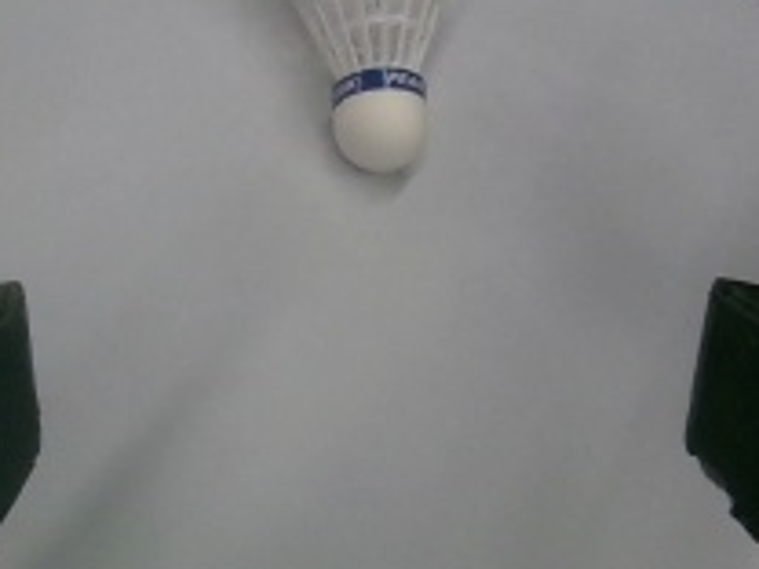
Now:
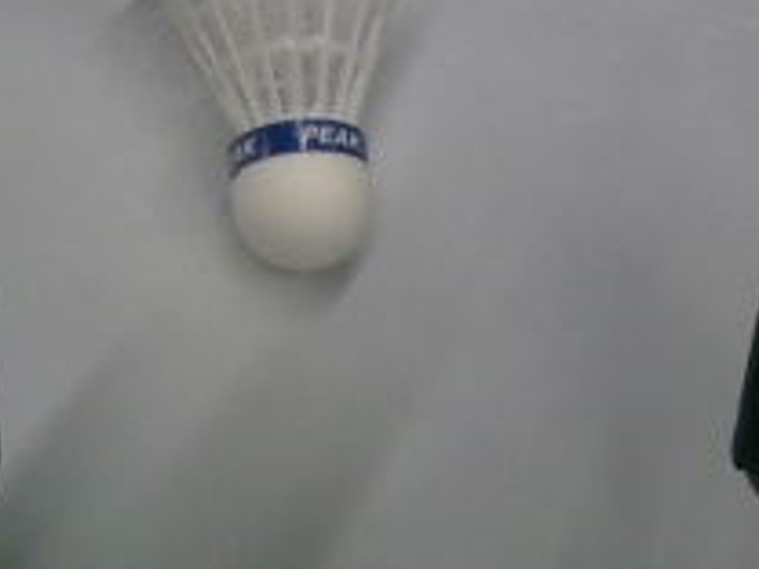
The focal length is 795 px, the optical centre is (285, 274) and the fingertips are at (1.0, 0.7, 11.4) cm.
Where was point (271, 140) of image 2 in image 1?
[364, 81]
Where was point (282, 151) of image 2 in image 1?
[373, 88]
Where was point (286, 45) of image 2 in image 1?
[378, 20]
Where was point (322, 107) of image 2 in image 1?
[400, 61]
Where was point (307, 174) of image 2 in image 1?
[387, 104]
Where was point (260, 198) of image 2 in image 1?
[354, 119]
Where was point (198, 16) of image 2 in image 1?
out of view
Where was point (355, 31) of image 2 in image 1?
[423, 13]
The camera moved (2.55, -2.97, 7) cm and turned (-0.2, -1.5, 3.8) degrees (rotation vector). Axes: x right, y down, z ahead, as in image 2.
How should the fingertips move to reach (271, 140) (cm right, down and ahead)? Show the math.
Same point in image 1: (364, 81)
Lens distortion: small
With the camera's turn undone = (364, 81) rotated by (0.2, 1.5, -3.8) degrees = (372, 72)
Shift in x = 372 - 271 = 101 px
Pixels from centre = 372 - 285 = 87 px
Depth = (focal length · move right - pixels from centre · move ahead) / shift = (795 · 2.55 - 87 · 7) / 101 = (2027.25 - 609) / 101 = 1418.25 / 101 = 14.0 cm
Right of the camera = (x - centre x) · depth / focal length = (271 - 285) · 14.0 / 795 = -0.2 cm
Down from the camera = (y - centre y) · depth / focal length = (140 - 274) · 14.0 / 795 = -2.4 cm
From the fingertips = (right, down, depth) - fingertips = (-0.2, -2.4, 14.0) - (1.0, 0.7, 11.4) = (-1.2, -3.1, 2.6) cm
If I closed now, would that point be between the fingertips? no
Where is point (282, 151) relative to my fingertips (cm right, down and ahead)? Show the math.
Same point in image 1: (373, 88)
Lens distortion: small
With the camera's turn undone = (373, 88) rotated by (0.2, 1.5, -3.8) degrees = (382, 78)
Shift in x = 382 - 282 = 100 px
Pixels from centre = 382 - 285 = 97 px
Depth = (focal length · move right - pixels from centre · move ahead) / shift = (795 · 2.55 - 97 · 7) / 100 = (2027.25 - 679) / 100 = 1348.25 / 100 = 13.5 cm
Right of the camera = (x - centre x) · depth / focal length = (282 - 285) · 13.5 / 795 = -0.1 cm
Down from the camera = (y - centre y) · depth / focal length = (151 - 274) · 13.5 / 795 = -2.1 cm
From the fingertips = (right, down, depth) - fingertips = (-0.1, -2.1, 13.5) - (1.0, 0.7, 11.4) = (-1.1, -2.8, 2.1) cm
If I closed now, would that point be between the fingertips? no
